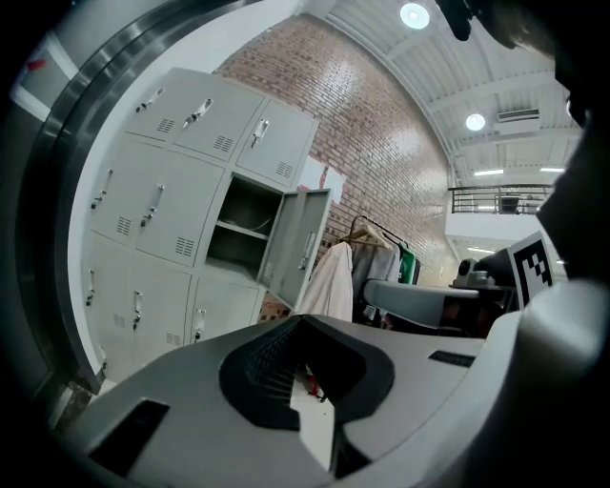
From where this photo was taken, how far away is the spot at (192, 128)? approx. 40.7 cm
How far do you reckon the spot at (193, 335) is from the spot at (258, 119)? approx. 102.1 cm
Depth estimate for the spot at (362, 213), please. approx. 142.3 cm
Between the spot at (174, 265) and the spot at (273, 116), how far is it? approx. 78.4 cm
